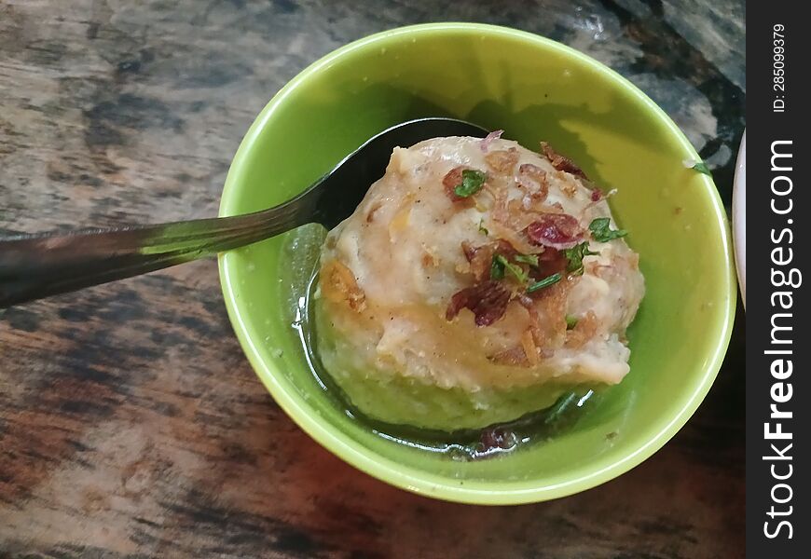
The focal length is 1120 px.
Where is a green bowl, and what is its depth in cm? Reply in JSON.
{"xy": [529, 116], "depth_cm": 27.3}
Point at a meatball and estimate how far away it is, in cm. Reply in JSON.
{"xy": [474, 287], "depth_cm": 23.4}
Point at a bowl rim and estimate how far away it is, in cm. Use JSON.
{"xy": [408, 473], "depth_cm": 22.0}
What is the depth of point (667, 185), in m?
0.259
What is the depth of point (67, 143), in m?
0.287
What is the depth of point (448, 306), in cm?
23.5
